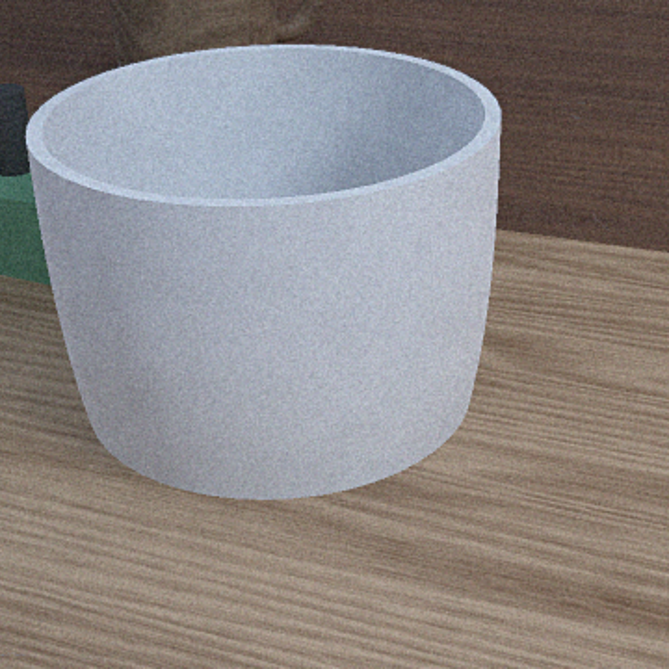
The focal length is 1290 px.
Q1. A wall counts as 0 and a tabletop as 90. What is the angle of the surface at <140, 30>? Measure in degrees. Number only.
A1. 3

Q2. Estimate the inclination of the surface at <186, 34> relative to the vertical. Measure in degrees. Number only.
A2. 3

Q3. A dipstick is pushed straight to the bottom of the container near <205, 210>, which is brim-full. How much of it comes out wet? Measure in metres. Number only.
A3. 0.077

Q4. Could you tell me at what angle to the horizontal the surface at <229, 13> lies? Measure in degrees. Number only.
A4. 88

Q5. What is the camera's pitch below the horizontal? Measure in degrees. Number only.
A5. 29

